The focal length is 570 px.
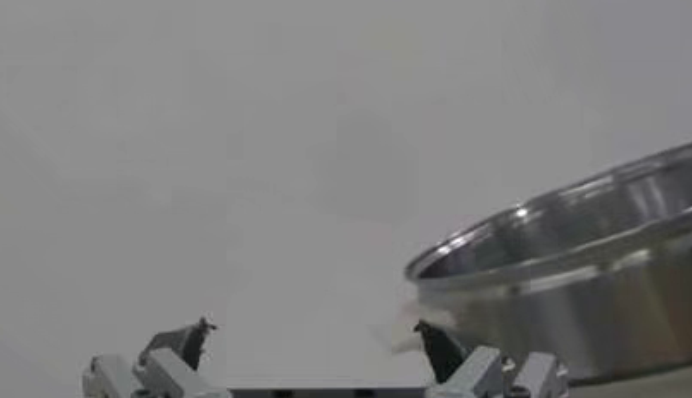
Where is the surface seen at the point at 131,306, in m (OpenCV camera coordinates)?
(-0.231, 0.116, 0.586)

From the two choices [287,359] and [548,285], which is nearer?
[548,285]

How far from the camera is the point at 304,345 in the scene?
0.63 meters

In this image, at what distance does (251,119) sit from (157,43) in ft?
0.42

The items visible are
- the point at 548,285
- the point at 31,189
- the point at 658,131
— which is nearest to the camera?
the point at 548,285

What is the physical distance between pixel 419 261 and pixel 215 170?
0.828ft

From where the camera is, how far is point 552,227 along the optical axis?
0.53 meters

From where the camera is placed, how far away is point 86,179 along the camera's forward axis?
0.57 meters

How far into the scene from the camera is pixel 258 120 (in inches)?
23.86

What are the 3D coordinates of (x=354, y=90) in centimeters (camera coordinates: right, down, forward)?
(0.8, -12.1, 64.1)

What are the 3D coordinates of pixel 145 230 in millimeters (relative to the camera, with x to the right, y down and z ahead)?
(-215, 34, 586)

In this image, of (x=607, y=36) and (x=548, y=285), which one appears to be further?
(x=607, y=36)

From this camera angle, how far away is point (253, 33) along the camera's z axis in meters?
0.60

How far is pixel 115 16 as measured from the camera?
1.878ft

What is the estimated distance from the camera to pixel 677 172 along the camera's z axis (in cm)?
50.8

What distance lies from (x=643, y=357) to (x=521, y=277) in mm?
68

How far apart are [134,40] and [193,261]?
24.2 centimetres

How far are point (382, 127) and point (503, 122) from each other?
0.500 feet

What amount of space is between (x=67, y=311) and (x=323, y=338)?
0.28 meters

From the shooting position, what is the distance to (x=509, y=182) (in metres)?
0.69

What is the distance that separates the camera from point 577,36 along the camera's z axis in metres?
0.77

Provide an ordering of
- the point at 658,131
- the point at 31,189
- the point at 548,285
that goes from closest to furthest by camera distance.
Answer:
the point at 548,285
the point at 31,189
the point at 658,131
